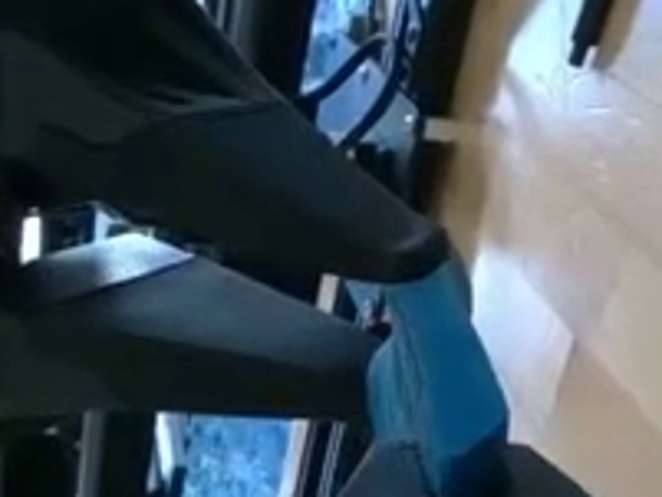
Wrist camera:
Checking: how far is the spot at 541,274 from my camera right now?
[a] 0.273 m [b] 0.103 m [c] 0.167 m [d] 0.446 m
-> d
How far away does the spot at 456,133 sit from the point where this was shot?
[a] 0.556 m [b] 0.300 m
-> a
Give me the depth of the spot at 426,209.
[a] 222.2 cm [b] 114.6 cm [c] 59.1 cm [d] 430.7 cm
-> c
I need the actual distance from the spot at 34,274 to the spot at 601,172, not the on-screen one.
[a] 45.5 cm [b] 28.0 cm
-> b
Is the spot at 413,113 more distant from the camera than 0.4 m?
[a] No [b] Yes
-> b
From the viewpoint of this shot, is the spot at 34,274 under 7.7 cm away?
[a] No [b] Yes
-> a
